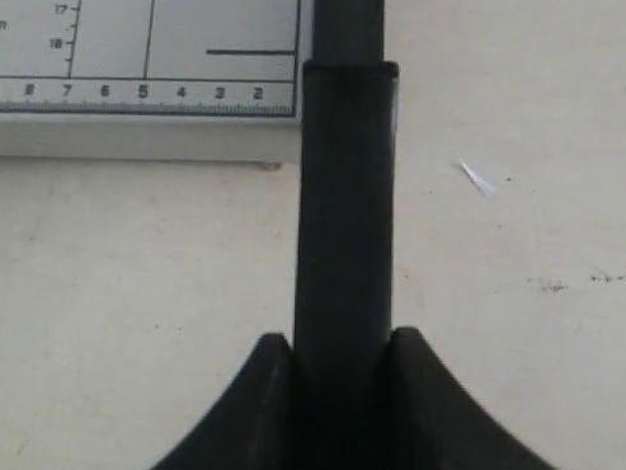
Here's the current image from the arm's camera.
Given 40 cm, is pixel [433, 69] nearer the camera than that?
Yes.

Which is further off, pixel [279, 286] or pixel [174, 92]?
Pixel [279, 286].

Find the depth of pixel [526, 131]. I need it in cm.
Roughly 19.1 cm.

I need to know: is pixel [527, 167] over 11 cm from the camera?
Yes.

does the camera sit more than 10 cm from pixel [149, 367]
Yes.

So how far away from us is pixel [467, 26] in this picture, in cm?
Roughly 19.9 cm.

